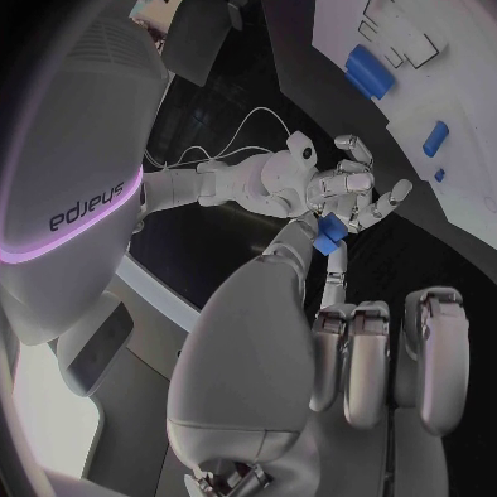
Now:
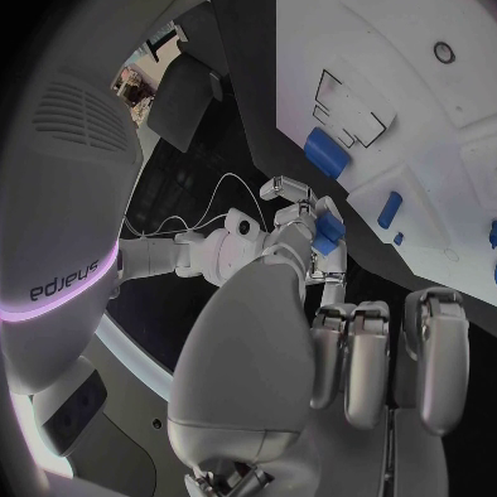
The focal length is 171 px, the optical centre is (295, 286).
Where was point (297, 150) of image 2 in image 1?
[333, 69]
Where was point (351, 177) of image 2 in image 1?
[394, 102]
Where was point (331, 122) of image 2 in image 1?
[377, 40]
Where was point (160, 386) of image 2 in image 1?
[185, 319]
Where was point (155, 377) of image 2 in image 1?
[179, 312]
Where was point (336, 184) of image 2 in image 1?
[376, 110]
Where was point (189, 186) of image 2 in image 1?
[209, 120]
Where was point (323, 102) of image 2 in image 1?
[372, 17]
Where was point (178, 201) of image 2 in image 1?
[197, 136]
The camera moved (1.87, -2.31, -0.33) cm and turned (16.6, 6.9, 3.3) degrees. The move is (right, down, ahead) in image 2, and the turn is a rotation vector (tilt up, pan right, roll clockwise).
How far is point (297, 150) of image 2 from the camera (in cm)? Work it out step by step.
In image 1: (333, 69)
Lens distortion: too large to triangulate
Depth by eye ≈ 29.3 cm
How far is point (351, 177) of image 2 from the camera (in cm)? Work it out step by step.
In image 1: (394, 102)
Lens distortion: too large to triangulate
Depth by eye ≈ 23.7 cm
